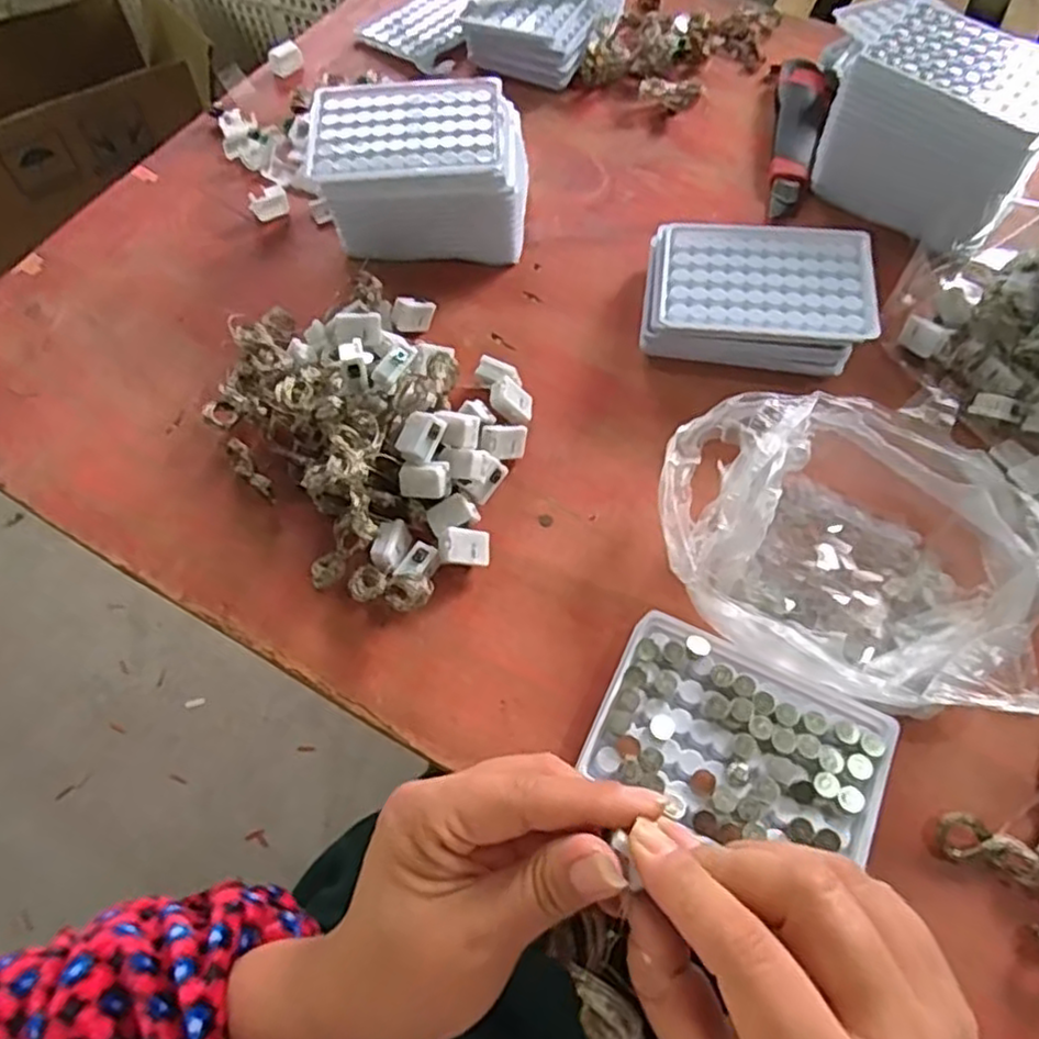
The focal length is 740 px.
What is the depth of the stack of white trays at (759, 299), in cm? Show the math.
Endpoints: (644, 292), (878, 305)
Real size ≈ 15.3 cm
Apparent size = √((878 − 644)² + (305 − 292)²) = 234 px
Depth = focal length × real size / apparent size = 740 × 15.3 / 234 = 48.4 cm
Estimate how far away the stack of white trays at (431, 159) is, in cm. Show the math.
Endpoints: (307, 170), (528, 170)
Real size ≈ 15.6 cm
Apparent size = 528 − 307 = 221 px
Depth = focal length × real size / apparent size = 740 × 15.6 / 221 = 52.2 cm
